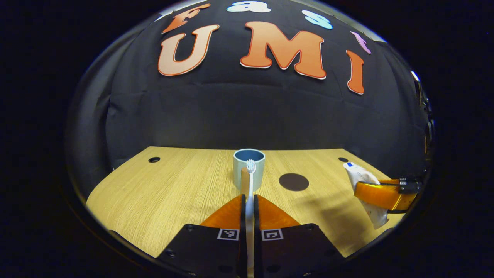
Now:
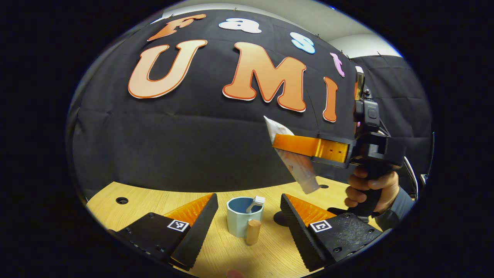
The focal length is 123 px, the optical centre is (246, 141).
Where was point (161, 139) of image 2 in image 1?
[192, 105]
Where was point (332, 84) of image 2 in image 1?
[357, 58]
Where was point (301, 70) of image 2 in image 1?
[318, 42]
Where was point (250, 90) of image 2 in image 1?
[266, 59]
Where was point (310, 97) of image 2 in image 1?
[332, 68]
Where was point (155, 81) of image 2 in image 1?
[181, 61]
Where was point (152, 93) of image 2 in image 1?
[181, 70]
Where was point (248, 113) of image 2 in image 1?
[267, 79]
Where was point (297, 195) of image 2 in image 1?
[313, 162]
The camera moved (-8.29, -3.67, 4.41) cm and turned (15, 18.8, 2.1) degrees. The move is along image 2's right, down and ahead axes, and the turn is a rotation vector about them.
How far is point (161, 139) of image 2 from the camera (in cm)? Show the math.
Match in image 1: (192, 105)
Lens distortion: too large to triangulate
Depth by eye ≈ 32.7 cm
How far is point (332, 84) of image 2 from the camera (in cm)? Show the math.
Match in image 1: (357, 58)
Lens distortion: too large to triangulate
Depth by eye ≈ 53.0 cm
